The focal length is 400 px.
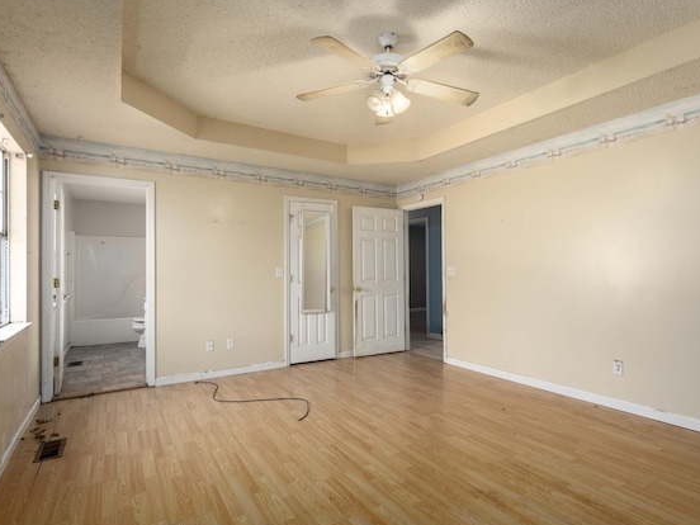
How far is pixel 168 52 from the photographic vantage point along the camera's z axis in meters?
2.66

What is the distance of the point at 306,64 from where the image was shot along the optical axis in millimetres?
2798

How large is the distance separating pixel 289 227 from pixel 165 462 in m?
2.96

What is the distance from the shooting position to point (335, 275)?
17.1 ft

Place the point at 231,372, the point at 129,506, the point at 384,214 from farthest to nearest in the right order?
1. the point at 384,214
2. the point at 231,372
3. the point at 129,506

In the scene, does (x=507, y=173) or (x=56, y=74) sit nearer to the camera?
(x=56, y=74)

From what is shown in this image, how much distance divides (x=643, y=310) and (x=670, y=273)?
35cm

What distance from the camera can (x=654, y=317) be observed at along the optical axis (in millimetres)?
2991

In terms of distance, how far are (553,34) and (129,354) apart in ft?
19.8

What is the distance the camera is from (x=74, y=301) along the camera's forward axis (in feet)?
20.9

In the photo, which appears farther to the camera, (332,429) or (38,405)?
(38,405)

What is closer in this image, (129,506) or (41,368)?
(129,506)

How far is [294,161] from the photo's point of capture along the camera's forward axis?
178 inches

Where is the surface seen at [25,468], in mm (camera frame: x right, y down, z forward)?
(-1936, 1236, 2480)

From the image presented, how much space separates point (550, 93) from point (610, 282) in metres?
1.65

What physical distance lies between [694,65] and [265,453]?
360cm

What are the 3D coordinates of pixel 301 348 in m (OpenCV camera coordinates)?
(-0.60, 1.06, 4.96)

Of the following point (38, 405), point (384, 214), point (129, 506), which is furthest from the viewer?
point (384, 214)

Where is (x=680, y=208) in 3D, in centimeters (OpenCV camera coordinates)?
(247, -40, 286)

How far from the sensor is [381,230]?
18.0 feet

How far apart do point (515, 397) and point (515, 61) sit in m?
2.79

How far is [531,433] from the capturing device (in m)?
2.80

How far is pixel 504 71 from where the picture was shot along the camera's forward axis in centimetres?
286
